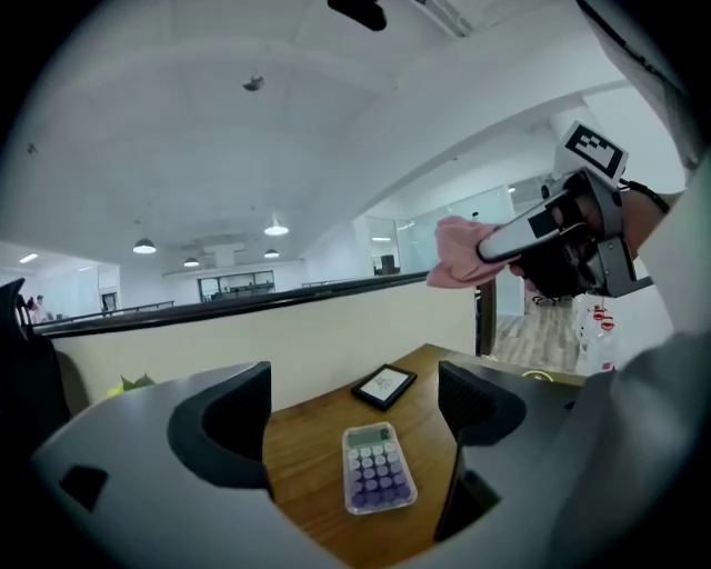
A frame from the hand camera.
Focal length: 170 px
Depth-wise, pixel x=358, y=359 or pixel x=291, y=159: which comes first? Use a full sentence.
Depth-wise, of pixel x=358, y=359 and pixel x=291, y=159, the nearer is pixel x=358, y=359.
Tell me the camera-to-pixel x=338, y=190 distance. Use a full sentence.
Looking through the camera, pixel x=338, y=190 is about 3.07 m away.
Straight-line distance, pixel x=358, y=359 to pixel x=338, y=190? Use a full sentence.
A straight line from pixel x=358, y=359 to pixel x=338, y=190 would be 3.34 m long.
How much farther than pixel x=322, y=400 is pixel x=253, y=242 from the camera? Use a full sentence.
Measured from the camera, pixel x=253, y=242 sits behind pixel x=322, y=400 by 4.91 m.
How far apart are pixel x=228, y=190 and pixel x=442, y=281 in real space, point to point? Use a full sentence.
The segment joining pixel x=228, y=190 and pixel x=442, y=281 has a length of 4.49 m.
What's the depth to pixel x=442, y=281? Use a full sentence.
The range from the camera to pixel x=442, y=281 is 0.16 m.
